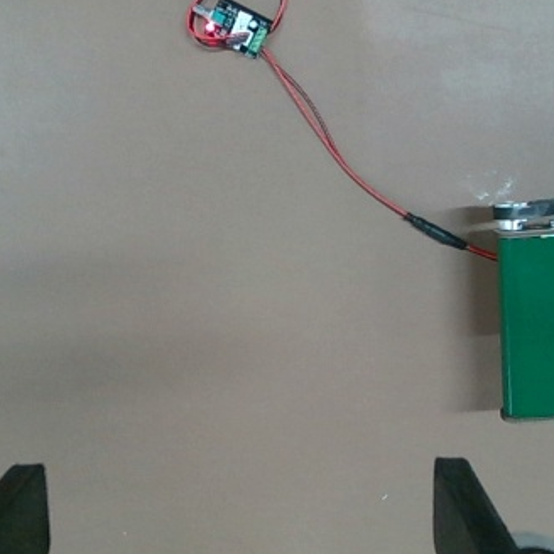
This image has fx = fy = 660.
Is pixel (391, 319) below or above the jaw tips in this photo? above
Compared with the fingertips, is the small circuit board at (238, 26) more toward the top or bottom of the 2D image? top
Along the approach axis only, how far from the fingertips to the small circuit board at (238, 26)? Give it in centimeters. 40.1 cm
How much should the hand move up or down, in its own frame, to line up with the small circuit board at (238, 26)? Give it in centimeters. up 19.7 cm
